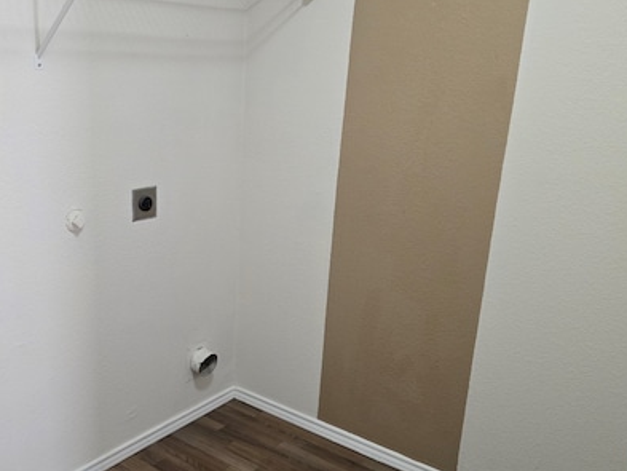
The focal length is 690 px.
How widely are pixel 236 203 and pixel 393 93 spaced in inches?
34.8

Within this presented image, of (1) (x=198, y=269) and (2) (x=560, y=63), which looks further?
(1) (x=198, y=269)

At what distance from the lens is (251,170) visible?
3.07 meters

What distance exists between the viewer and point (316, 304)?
298cm

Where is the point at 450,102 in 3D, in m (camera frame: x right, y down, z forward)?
(0.48, -0.46, 2.51)

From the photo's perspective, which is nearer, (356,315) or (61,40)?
(61,40)

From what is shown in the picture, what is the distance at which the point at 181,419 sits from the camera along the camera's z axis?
303 cm

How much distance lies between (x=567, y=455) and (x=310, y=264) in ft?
3.98

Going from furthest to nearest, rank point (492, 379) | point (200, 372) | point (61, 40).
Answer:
point (200, 372) > point (492, 379) > point (61, 40)

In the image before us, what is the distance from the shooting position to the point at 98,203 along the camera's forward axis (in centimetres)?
243

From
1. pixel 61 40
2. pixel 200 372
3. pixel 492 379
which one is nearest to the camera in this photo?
pixel 61 40

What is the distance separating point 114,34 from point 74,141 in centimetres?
40

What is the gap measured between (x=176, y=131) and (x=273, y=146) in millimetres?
457

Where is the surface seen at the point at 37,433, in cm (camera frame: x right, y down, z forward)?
(-98, 71, 237)

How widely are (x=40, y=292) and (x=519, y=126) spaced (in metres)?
1.70

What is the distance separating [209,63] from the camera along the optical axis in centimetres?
282

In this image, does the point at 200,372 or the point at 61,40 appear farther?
the point at 200,372

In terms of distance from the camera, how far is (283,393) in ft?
10.4

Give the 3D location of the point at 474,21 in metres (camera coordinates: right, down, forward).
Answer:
(0.54, -0.72, 2.43)

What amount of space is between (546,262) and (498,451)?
0.75 m

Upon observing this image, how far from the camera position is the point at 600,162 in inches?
89.7

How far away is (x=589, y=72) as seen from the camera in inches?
88.8

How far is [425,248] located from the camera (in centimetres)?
264
